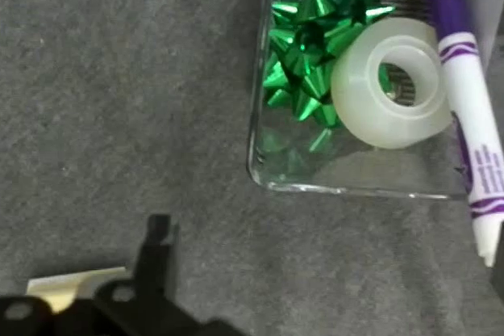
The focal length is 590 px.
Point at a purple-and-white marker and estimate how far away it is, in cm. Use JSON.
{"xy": [477, 111], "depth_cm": 22.4}
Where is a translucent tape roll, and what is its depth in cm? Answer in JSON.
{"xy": [359, 95], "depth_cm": 24.8}
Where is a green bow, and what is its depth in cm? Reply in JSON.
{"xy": [301, 54], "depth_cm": 26.1}
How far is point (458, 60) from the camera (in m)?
0.234
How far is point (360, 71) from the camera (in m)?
0.248
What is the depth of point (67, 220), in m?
0.309
